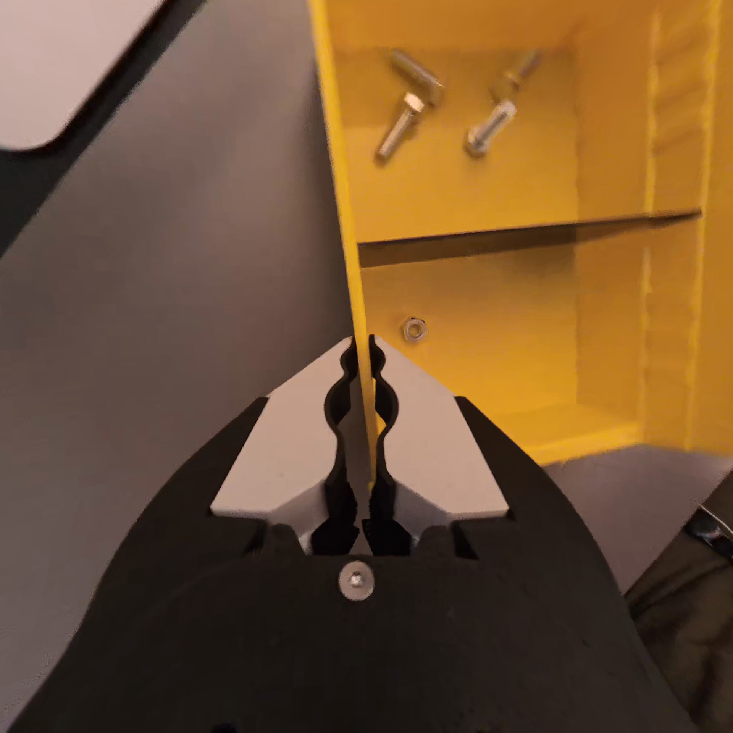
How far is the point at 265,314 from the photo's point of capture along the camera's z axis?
0.698 feet

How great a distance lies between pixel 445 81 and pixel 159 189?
198mm

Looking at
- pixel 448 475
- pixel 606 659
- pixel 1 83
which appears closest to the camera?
pixel 606 659

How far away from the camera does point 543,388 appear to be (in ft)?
0.838

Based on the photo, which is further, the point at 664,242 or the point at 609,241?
the point at 609,241

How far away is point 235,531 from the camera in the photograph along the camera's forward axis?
0.061 m

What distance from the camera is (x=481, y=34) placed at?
0.195 m

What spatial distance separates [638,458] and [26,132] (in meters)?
0.511

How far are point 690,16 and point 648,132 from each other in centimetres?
4.9

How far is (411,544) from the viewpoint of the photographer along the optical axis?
22.0cm

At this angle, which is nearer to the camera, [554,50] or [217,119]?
[217,119]

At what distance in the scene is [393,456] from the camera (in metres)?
0.076

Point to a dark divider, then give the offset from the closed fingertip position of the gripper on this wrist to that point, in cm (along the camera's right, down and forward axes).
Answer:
(527, 234), offset (10.1, -6.8, 3.9)

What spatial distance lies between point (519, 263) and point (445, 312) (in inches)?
2.72

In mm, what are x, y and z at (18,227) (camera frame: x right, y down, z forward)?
(-204, -81, 180)

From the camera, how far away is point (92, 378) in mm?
199

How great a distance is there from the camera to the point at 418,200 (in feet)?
0.707

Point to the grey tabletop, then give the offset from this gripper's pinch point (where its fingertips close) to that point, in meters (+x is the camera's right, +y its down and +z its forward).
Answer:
(166,285), offset (-0.129, -0.038, 0.046)

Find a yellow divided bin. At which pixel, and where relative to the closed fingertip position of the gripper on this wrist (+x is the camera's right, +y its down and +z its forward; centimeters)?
(619,325), offset (18.4, -1.6, 7.1)

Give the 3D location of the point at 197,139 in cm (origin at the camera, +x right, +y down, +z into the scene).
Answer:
(-10.4, -14.0, 18.9)
